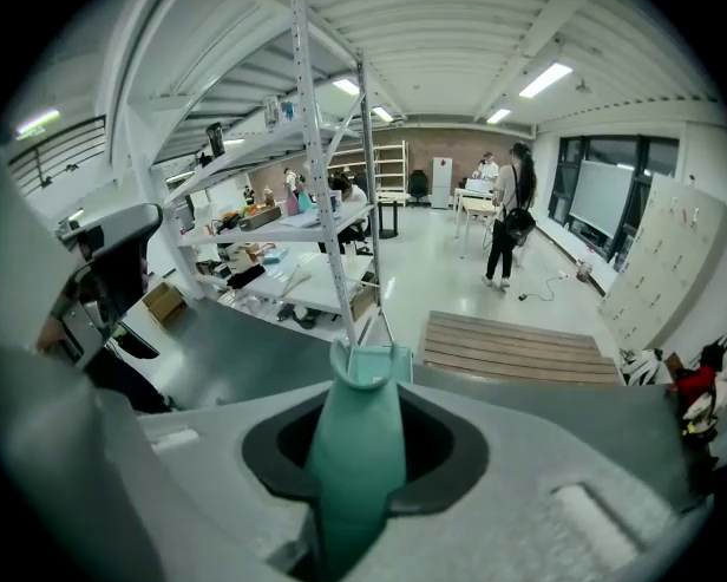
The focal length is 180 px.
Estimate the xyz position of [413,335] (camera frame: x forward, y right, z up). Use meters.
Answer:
(1.473, 0.429, -0.386)

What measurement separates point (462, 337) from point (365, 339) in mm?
768

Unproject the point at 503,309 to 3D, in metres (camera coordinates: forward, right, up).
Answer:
(1.562, 1.451, -0.194)

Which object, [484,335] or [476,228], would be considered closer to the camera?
[484,335]

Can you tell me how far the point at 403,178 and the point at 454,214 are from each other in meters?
1.883

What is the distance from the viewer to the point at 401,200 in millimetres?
2788

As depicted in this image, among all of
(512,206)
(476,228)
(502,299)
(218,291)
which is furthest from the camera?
(476,228)

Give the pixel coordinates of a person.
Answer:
(508, 214)

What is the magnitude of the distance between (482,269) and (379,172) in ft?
15.137

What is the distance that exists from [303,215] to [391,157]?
5295 millimetres

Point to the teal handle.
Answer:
(352, 463)

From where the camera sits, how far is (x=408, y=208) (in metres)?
5.104

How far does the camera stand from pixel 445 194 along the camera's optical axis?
15.279 ft

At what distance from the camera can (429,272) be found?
2.237m

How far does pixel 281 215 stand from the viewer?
1031 millimetres

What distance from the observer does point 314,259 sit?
144.1 centimetres

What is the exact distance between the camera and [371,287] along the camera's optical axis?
1.467 m

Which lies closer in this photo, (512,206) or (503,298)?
(512,206)

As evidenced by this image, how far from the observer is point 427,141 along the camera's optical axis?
13.104 feet
